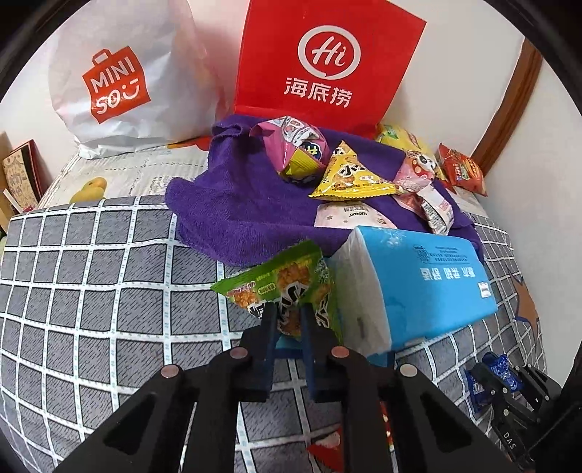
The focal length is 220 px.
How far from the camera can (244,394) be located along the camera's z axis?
0.064 metres

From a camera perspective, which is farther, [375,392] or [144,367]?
[144,367]

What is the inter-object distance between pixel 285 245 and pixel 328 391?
0.108 m

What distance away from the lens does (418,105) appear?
1.184 feet

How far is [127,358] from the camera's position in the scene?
0.367 feet

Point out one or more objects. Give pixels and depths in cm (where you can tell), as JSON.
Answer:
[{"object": "red paper bag", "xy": [327, 65], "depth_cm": 21.6}, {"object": "blue tissue pack", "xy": [418, 284], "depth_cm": 12.7}, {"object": "purple towel", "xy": [236, 207], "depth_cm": 16.1}, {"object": "white plastic bag", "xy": [120, 80]}, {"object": "green snack packet", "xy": [280, 280], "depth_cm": 12.4}]

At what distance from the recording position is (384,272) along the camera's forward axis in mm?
128

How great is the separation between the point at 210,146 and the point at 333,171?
13.7cm

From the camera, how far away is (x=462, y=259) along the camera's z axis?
0.153 m

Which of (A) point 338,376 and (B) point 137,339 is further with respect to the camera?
(B) point 137,339

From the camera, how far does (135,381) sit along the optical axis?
105 millimetres

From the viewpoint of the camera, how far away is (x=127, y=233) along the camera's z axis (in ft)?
0.532

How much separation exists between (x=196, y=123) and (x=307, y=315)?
29.0 cm

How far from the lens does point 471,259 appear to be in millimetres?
159

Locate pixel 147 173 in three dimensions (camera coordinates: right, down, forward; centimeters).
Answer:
(-16.6, -9.5, 21.7)

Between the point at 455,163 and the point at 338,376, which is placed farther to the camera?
the point at 455,163

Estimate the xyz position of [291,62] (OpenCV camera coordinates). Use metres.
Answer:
(0.006, -0.247, 0.212)

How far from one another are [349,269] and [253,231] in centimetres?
7.3
